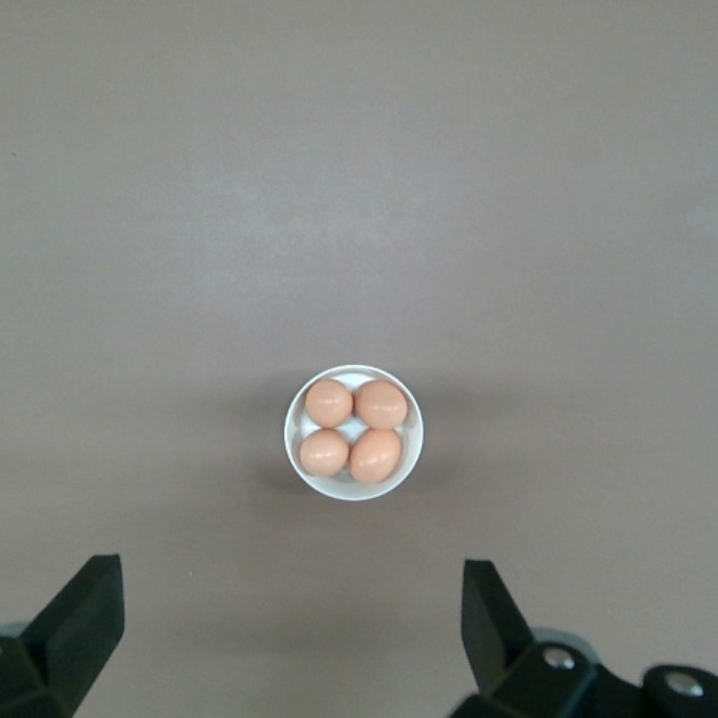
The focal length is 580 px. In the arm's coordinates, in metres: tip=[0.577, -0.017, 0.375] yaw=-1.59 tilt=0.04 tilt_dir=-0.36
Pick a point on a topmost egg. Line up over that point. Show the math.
Topmost egg: pixel (326, 397)
Going straight down, the gripper lands at: (314, 402)
Error right in the picture ≈ 0.011 m
Error up in the picture ≈ 0.005 m
Picture right, in the arm's axes = (cos(yaw), sin(yaw)) = (cos(-1.59), sin(-1.59)) = (-0.019, -1.000)
Picture up, in the arm's axes = (-sin(yaw), cos(yaw)) = (1.000, -0.019)
Move = error right × picture right + error up × picture up = 0.011 × (-0.019, -1.000) + 0.005 × (1.000, -0.019) = (0.005, -0.011) m
Target = tip + move = (0.577, -0.017) + (0.005, -0.011) = (0.582, -0.028) m
Distance to move = √(0.005² + (-0.011)²) = 0.012 m
Already lined up (within 0.02 m)? 0.012 < 0.02, so yes
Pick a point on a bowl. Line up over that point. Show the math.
Bowl: pixel (340, 486)
Going straight down, the gripper lands at: (314, 402)
Error right in the picture ≈ 0.022 m
Error up in the picture ≈ -0.078 m
Picture right, in the arm's axes = (cos(yaw), sin(yaw)) = (cos(-1.59), sin(-1.59)) = (-0.019, -1.000)
Picture up, in the arm's axes = (-sin(yaw), cos(yaw)) = (1.000, -0.019)
Move = error right × picture right + error up × picture up = 0.022 × (-0.019, -1.000) + (-0.078) × (1.000, -0.019) = (-0.078, -0.021) m
Target = tip + move = (0.577, -0.017) + (-0.078, -0.021) = (0.499, -0.038) m
Distance to move = √((-0.078)² + (-0.021)²) = 0.081 m
Already lined up (within 0.02 m)? 0.081 ≥ 0.02, so no
